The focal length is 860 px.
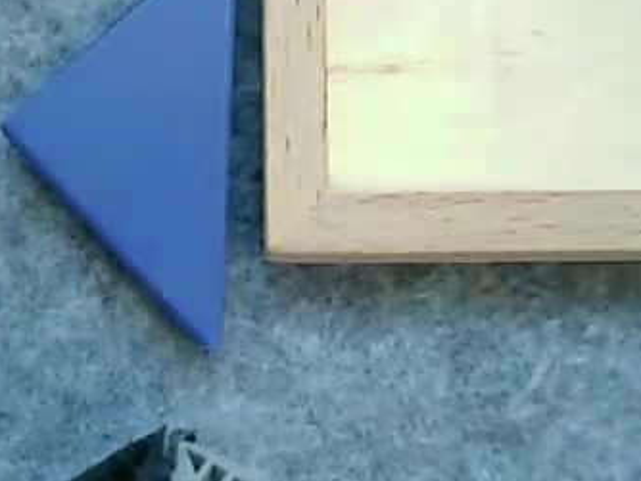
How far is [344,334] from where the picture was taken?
135 millimetres

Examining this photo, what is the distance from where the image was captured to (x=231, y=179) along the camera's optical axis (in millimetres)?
138

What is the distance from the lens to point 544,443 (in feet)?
0.446

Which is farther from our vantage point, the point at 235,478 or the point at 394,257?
the point at 394,257

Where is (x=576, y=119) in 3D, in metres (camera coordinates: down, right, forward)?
(-0.018, 0.039, 0.143)

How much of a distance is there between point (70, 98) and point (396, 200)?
0.165ft

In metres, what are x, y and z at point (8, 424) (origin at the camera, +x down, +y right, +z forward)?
(0.028, -0.047, 0.126)

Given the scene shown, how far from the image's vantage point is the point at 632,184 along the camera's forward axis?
0.466 feet

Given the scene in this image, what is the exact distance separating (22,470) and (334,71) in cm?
7.9

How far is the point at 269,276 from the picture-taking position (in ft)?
0.446

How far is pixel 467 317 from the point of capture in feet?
0.453

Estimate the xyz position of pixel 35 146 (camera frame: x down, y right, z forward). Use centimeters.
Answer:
(-1.4, -4.1, 12.5)

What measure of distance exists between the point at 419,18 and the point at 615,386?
0.213 feet

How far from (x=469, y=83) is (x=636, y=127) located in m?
0.027

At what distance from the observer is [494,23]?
14.5cm

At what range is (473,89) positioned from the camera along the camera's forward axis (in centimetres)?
14.2

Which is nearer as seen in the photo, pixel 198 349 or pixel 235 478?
pixel 235 478

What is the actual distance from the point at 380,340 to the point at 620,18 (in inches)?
2.49

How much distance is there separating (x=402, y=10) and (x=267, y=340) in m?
0.056

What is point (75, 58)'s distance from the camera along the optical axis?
12.8 cm
